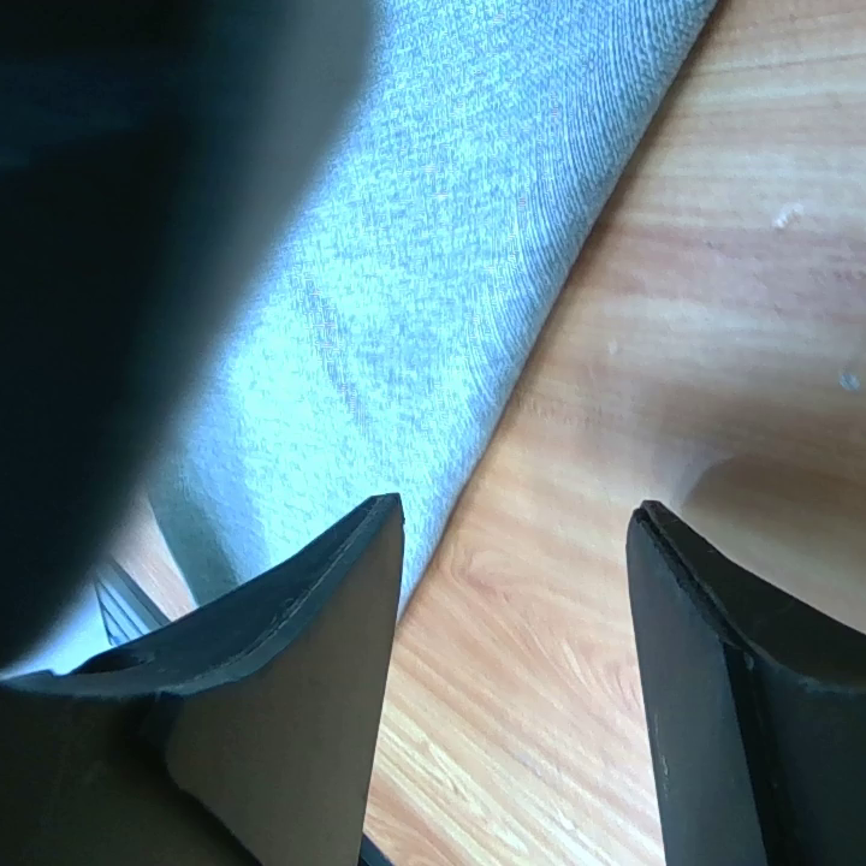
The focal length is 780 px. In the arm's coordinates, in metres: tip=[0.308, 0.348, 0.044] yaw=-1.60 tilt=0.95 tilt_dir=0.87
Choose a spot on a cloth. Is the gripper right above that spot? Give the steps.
Cloth: at (414, 272)
Going straight down, the gripper lands at: (606, 479)
Error right in the picture ≈ -0.056 m
Error up in the picture ≈ 0.039 m
Picture right, in the arm's axes = (cos(yaw), sin(yaw)) = (cos(-1.60), sin(-1.60)) = (-0.029, -1.000)
Picture up, in the arm's axes = (-sin(yaw), cos(yaw)) = (1.000, -0.029)
Move = error right * picture right + error up * picture up = -0.056 * (-0.029, -1.000) + 0.039 * (1.000, -0.029) = (0.041, 0.055) m
Target = tip + move = (0.308, 0.348) + (0.041, 0.055) = (0.349, 0.403) m
Length of the move = sqrt(0.041^2 + 0.055^2) = 0.069 m
Lined up (within 0.02 m)? 0.069 >= 0.02, so no
